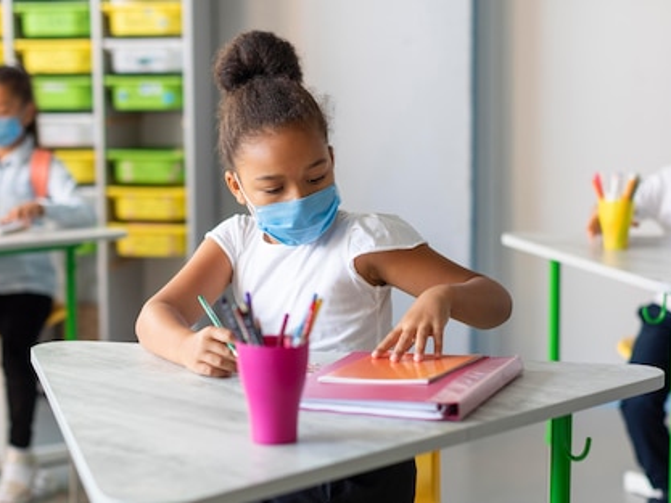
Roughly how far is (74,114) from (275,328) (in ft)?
9.14

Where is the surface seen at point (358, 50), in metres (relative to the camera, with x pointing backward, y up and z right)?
(-4.46, 0.67, 0.07)

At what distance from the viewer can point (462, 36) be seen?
429 cm

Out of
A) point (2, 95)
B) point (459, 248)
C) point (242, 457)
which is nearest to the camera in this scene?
point (242, 457)

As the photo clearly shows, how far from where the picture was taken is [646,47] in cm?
421

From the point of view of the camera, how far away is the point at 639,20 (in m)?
4.21

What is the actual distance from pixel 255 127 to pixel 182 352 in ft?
1.15

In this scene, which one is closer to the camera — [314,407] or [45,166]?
[314,407]

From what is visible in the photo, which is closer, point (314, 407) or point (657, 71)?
point (314, 407)

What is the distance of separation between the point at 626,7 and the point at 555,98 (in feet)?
1.19

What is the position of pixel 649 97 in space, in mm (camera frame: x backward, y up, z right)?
(-4228, 486, 987)

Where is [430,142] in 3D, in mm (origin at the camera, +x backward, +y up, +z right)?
(-4380, 356, 309)

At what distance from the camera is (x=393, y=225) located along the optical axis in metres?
2.02

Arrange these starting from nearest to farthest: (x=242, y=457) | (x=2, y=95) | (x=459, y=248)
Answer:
(x=242, y=457) < (x=2, y=95) < (x=459, y=248)

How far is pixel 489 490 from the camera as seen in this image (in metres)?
3.50

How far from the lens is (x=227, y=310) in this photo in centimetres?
141

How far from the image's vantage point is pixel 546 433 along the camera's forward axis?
398 centimetres

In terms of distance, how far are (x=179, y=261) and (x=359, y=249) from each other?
9.85 ft

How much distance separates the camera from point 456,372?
5.27 ft

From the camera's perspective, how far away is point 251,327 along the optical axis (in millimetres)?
1370

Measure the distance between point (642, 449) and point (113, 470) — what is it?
2146 millimetres

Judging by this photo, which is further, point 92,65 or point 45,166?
point 92,65

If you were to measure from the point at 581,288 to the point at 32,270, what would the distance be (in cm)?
178
